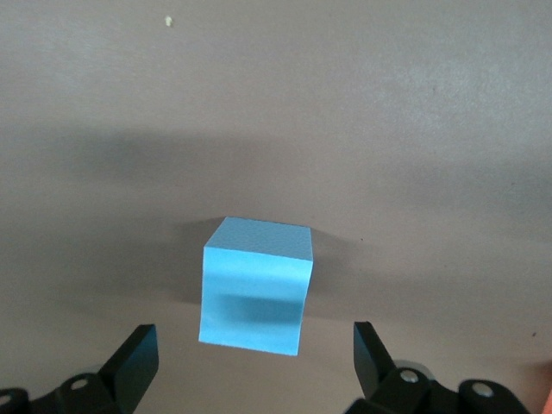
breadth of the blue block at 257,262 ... 5.5 cm.
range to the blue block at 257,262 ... 17.2 cm.
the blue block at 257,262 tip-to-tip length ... 7.7 cm.
